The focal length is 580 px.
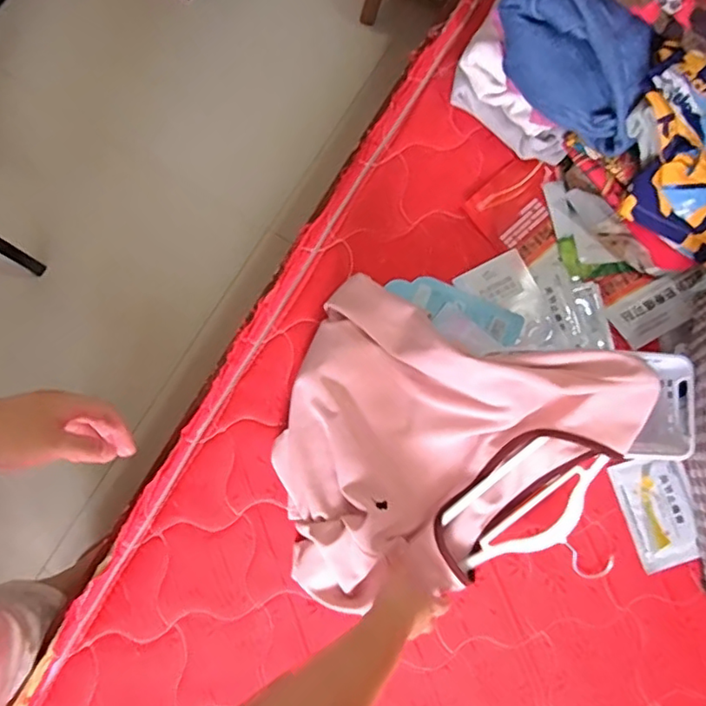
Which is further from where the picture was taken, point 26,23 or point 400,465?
point 26,23

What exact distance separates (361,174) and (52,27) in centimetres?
86.8

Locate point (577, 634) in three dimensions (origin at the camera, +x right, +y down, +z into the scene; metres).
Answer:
(0.275, 0.345, 0.727)

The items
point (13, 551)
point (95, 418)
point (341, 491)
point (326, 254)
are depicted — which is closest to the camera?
point (95, 418)

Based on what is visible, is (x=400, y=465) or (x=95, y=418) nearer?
(x=95, y=418)

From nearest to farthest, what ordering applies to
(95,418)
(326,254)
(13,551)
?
(95,418) < (326,254) < (13,551)

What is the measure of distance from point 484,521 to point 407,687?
222mm

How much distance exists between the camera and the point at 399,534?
715 mm

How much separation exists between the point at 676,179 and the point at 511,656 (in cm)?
59.9

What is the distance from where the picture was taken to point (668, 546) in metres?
0.741

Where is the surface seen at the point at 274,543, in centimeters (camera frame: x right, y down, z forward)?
(-9.9, 23.9, 73.2)

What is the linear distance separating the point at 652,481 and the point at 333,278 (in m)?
0.490

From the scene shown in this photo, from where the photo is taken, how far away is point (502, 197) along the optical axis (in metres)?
0.807

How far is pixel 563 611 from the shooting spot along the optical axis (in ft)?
2.390

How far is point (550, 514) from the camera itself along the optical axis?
70.6 cm

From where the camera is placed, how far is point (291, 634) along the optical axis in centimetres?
71.4

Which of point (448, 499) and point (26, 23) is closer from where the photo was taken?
point (448, 499)

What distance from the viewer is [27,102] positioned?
1204 mm

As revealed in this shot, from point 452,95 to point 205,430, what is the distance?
22.31 inches

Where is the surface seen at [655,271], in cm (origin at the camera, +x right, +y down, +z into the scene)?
(40.3, -10.9, 78.1)

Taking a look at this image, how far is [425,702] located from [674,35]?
2.706 ft

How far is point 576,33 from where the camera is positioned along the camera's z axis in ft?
2.175

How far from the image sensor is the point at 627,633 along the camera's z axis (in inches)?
28.61
